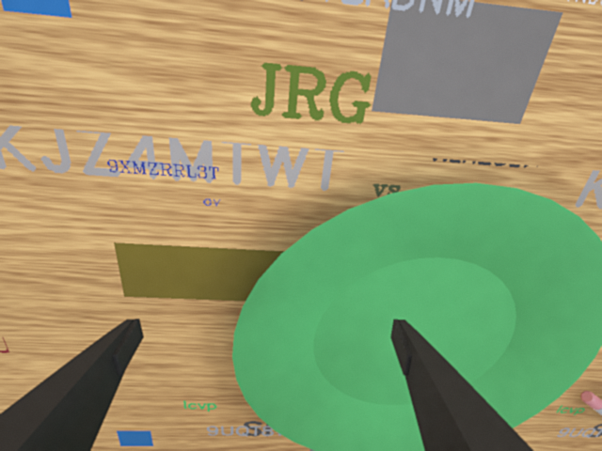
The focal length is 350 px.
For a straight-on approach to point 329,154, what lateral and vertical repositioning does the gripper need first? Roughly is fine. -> 2 cm right, then 5 cm up
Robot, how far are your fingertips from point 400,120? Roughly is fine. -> 9 cm
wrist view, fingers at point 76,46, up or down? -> up
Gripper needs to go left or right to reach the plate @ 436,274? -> right
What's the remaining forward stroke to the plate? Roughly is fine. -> 4 cm
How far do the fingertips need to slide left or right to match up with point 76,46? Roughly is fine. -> 6 cm left
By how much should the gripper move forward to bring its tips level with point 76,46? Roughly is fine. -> 4 cm
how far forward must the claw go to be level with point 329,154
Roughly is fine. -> 4 cm
